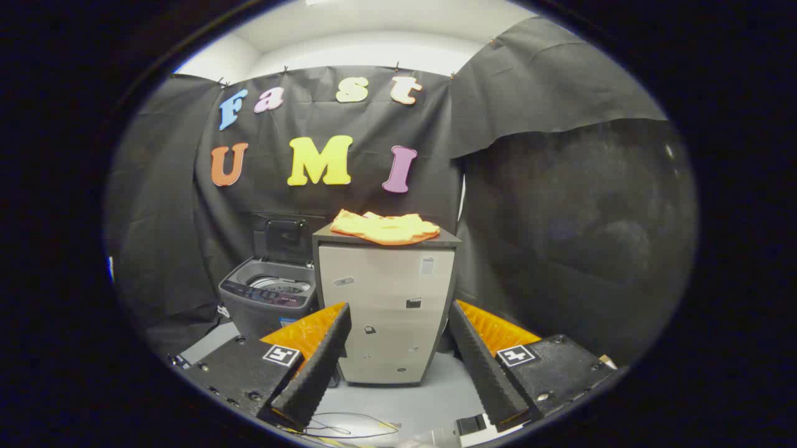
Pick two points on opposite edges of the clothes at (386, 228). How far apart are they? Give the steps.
Physical span ~ 29.1 cm
Endpoints: (330, 226), (439, 231)
Apparent span = sqrt((439 - 330)**2 + (231 - 226)**2) = 109 px
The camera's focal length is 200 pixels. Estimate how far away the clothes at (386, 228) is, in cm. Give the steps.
Depth = focal length * physical span / apparent span = 200 * 29.1 / 109 = 53.4 cm
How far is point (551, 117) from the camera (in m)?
0.375
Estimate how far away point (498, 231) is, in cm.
78.9
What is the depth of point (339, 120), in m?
0.948
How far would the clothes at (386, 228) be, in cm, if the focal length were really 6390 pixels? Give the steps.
Depth = focal length * physical span / apparent span = 6390 * 29.1 / 109 = 1706.0 cm
